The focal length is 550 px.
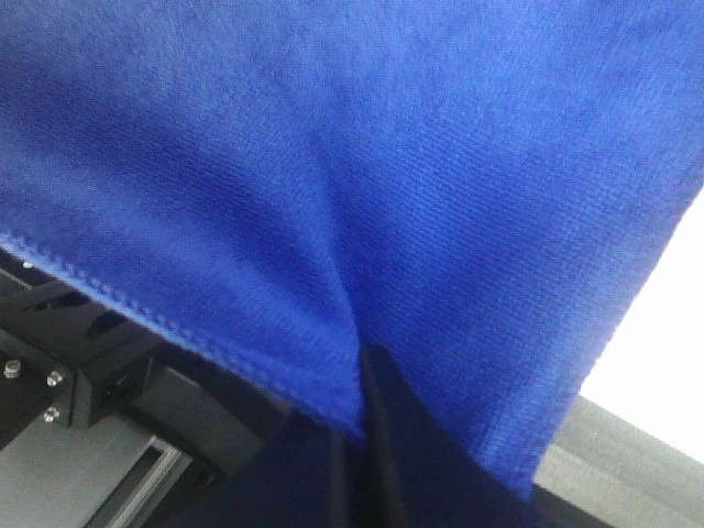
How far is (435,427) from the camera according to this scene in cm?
8.5

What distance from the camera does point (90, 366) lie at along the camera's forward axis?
330 mm

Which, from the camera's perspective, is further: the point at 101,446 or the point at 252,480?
the point at 101,446

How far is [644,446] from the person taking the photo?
0.263 metres

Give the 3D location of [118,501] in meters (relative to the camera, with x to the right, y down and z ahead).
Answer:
(-0.183, 0.200, 0.434)

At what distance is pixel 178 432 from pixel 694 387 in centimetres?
34.4

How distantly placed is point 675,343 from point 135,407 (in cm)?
36.6

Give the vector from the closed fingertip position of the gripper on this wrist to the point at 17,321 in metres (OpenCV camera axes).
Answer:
(-0.198, 0.014, 0.208)

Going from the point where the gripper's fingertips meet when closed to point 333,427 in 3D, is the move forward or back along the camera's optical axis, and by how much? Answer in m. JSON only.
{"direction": "back", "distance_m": 0.036}

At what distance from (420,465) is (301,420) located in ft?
0.070

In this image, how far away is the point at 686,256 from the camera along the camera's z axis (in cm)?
21.0

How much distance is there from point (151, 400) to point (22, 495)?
4.50 inches

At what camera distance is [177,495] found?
422 millimetres

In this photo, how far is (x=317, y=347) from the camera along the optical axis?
0.115 meters

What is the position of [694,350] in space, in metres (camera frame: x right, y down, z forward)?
(0.141, 0.043, 0.229)

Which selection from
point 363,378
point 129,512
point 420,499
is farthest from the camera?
point 129,512

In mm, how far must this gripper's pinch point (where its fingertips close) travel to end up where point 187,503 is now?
366

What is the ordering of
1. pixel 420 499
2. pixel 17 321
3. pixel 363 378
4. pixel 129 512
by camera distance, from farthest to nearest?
pixel 129 512, pixel 17 321, pixel 363 378, pixel 420 499

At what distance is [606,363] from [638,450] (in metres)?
0.055

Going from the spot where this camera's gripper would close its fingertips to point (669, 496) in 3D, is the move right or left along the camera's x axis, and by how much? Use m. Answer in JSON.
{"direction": "right", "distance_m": 0.157}

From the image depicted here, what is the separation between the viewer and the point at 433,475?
71 millimetres

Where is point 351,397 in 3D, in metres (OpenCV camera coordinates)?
(0.000, 0.027, 0.096)

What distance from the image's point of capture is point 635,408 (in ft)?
0.833

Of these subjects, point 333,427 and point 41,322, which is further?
point 41,322

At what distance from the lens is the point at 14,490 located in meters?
0.408

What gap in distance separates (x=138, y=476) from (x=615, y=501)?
1.149ft

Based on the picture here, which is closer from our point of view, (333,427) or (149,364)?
(333,427)
